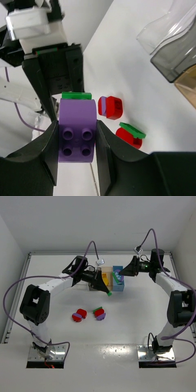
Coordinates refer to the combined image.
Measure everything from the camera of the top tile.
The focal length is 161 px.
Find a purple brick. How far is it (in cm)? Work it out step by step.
Position in the image: (76, 132)
Edges: (76, 162), (78, 99)
Size in the image = √((78 − 76)² + (162 − 99)²) = 63 px
Physical size ≈ 5.4 cm
Depth = focal length × physical size / size in the image = 161 × 5.4 / 63 = 13.8 cm
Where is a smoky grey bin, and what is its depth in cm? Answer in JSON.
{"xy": [184, 61], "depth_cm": 33.6}
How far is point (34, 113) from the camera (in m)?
1.100
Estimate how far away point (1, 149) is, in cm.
142.3
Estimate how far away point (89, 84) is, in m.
0.671
